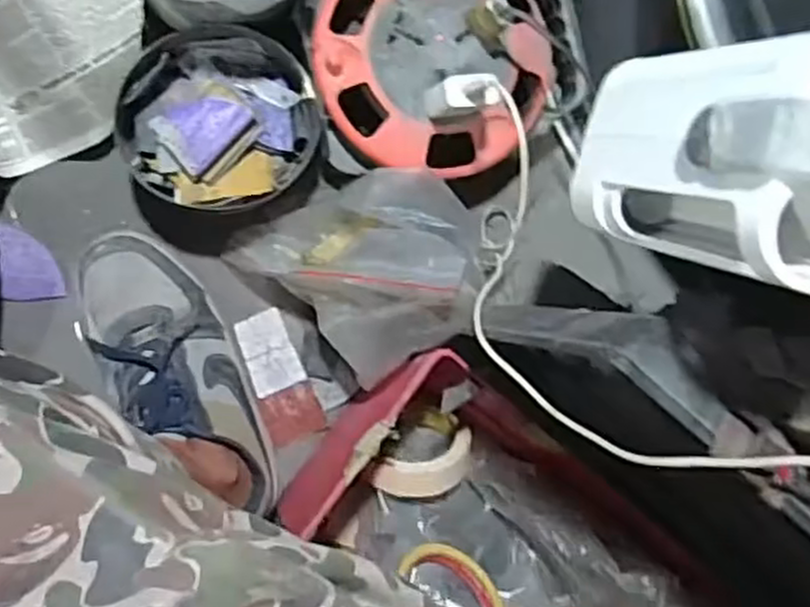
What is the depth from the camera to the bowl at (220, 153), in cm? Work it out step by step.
Edges: (217, 24), (217, 254)
Actual span across the line of sight ≈ 19.5 cm
Span in the image = 254 - 24 = 230 px
Focal length ≈ 760 px
Distance = focal length * actual span / span in the image = 760 * 19.5 / 230 = 64.4 cm
